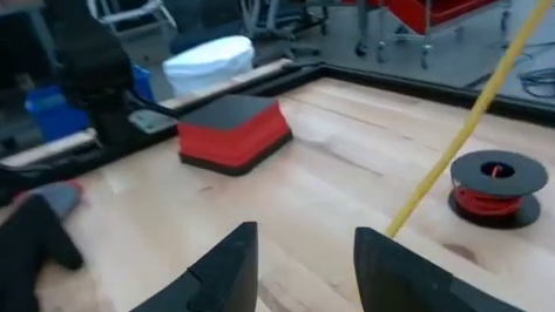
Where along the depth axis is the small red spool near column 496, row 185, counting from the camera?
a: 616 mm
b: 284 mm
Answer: b
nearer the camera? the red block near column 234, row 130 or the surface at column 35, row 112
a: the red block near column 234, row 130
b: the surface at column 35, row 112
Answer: a
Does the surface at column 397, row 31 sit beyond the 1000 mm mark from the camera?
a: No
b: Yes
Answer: b
